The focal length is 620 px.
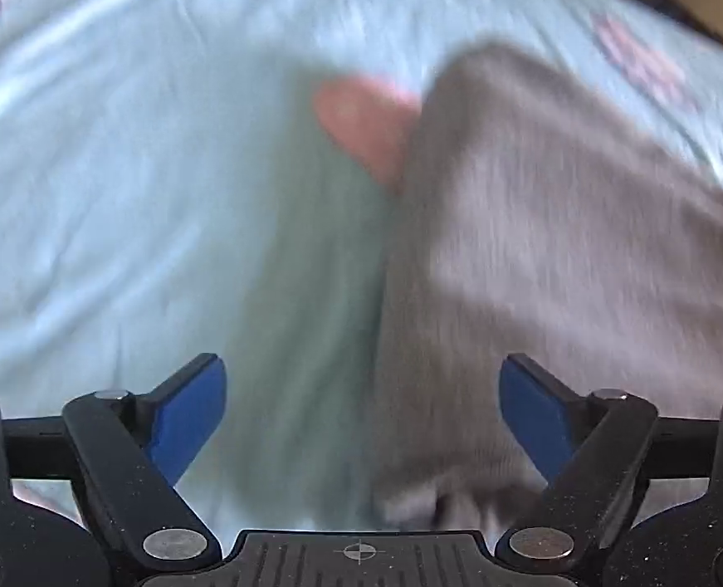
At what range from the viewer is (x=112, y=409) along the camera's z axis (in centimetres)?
9.8

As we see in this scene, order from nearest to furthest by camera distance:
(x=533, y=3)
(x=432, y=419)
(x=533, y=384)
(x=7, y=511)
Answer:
(x=7, y=511) < (x=533, y=384) < (x=432, y=419) < (x=533, y=3)

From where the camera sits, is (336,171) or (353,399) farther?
(336,171)

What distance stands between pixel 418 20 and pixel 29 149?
303mm

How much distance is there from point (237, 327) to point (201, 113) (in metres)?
0.128

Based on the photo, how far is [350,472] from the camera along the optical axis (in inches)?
8.87

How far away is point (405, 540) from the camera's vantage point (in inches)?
2.61

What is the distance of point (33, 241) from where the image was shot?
0.771 feet

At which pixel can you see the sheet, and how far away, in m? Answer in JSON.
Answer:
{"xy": [23, 180], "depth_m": 0.251}

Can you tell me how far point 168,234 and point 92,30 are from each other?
0.163 m

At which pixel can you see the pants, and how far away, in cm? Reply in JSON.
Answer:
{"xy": [587, 262], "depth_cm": 26.8}

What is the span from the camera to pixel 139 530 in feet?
0.218

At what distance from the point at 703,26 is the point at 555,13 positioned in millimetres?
1108

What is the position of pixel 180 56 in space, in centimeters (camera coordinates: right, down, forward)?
(-10.5, -13.5, 33.2)

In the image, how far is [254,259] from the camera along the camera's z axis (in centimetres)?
26.7

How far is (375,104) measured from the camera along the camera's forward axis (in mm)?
361

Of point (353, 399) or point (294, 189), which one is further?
point (294, 189)

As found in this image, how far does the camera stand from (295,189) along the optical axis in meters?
0.300

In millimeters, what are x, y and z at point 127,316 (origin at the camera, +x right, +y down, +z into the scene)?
(-91, 11, 232)
